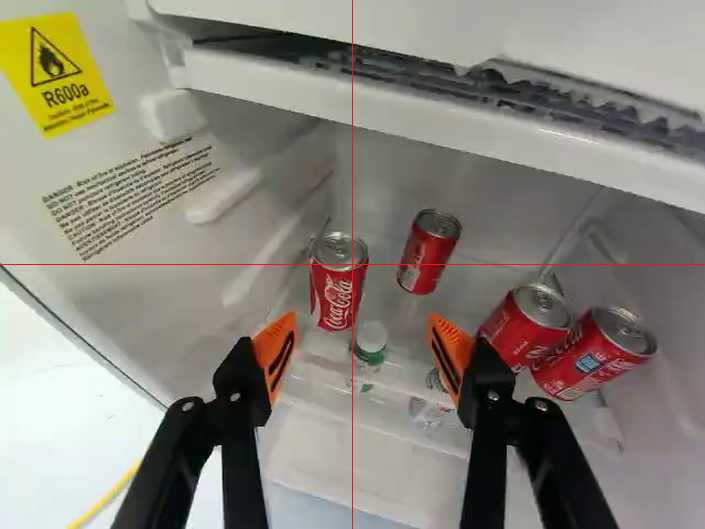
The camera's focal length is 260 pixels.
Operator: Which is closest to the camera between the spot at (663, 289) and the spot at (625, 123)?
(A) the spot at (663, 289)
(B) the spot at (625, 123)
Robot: (B) the spot at (625, 123)
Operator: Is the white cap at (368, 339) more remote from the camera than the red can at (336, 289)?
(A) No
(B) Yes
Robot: (B) Yes
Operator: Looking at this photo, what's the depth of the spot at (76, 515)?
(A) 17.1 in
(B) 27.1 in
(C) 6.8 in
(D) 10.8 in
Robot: (A) 17.1 in
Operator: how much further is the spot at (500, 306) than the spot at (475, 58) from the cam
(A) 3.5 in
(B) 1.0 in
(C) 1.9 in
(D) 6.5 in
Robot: (D) 6.5 in
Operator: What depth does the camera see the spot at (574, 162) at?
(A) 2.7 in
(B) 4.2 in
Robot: (B) 4.2 in
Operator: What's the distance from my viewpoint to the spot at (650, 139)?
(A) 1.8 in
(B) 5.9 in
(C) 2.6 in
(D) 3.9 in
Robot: (D) 3.9 in
